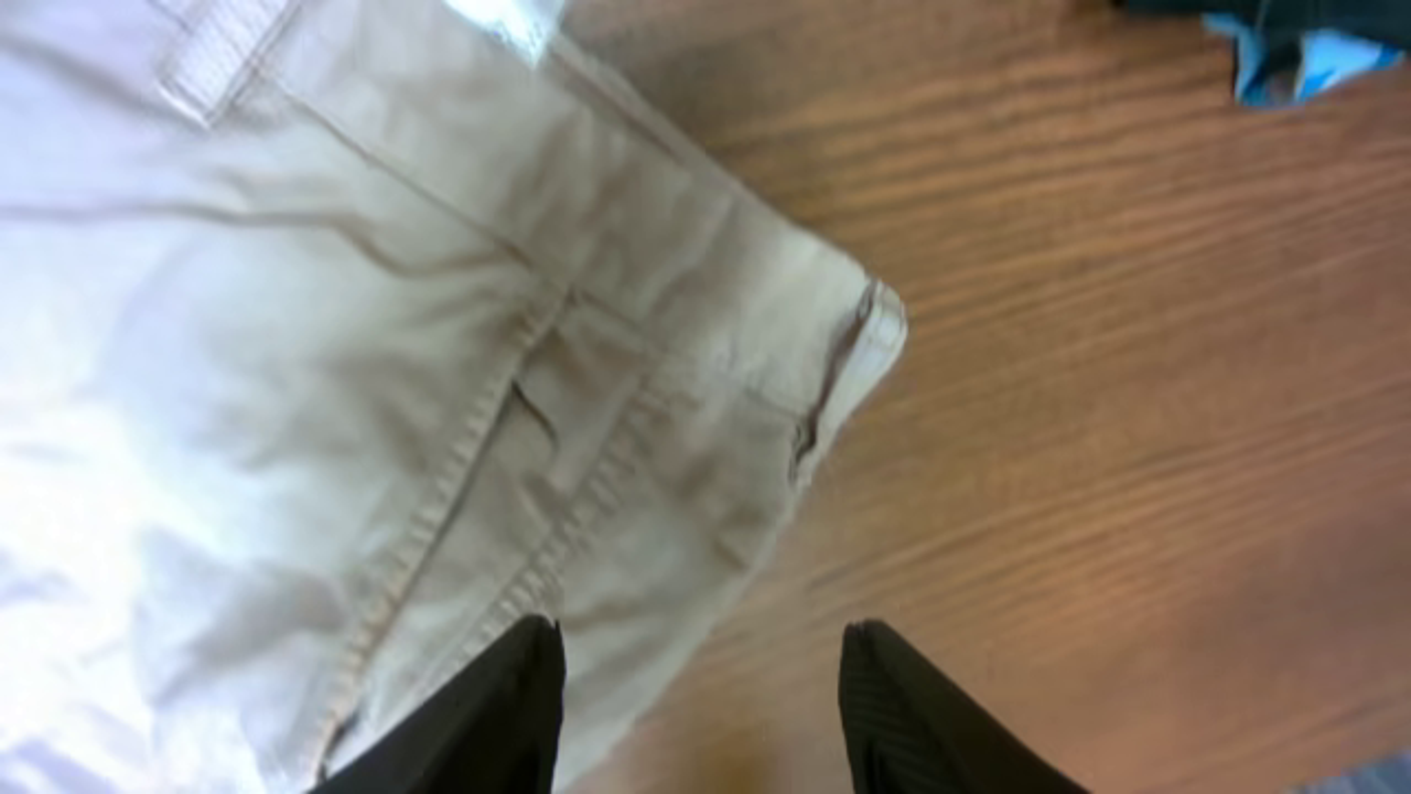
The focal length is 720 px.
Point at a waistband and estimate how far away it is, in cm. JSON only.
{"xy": [541, 151], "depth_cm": 19.6}
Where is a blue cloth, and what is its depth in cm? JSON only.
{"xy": [1339, 56], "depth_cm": 19.5}
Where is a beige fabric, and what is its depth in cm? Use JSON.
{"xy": [437, 365], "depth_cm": 21.2}
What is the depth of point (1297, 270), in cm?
26.2
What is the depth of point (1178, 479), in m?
0.291
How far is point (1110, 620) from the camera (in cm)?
31.6
